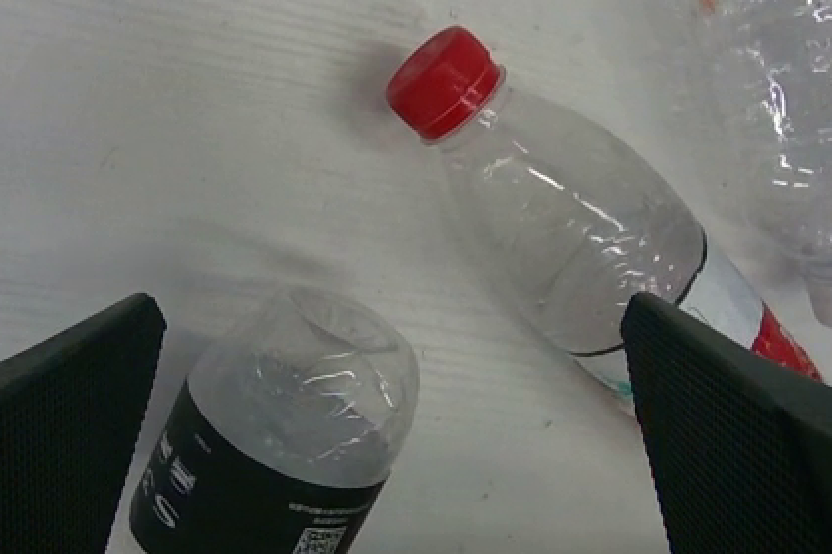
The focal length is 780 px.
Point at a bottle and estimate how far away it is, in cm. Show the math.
Location: (289, 419)
Endpoints: (151, 458), (347, 551)
Apparent size = sqrt((347 - 151)^2 + (551 - 458)^2) = 217 px
Real size ≈ 5.9 cm
Depth = focal length * real size / apparent size = 780 * 5.9 / 217 = 21.2 cm
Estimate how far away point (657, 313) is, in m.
0.128
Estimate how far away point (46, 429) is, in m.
0.105
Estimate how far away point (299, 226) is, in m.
0.252
